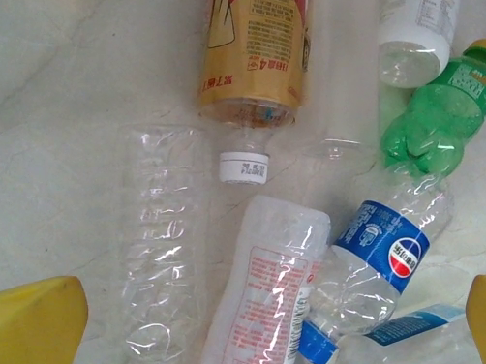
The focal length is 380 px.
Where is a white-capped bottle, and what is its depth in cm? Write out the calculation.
Location: (252, 343)
Edges: (226, 288), (306, 311)
Span in the image = √((306 − 226)² + (311 − 288)²) = 83 px
Actual span ≈ 4.9 cm
Depth = focal length × actual span ÷ span in the image = 380 × 4.9 ÷ 83 = 22.4 cm
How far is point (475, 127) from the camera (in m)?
0.30
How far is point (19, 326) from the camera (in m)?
0.07
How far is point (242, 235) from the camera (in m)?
0.23
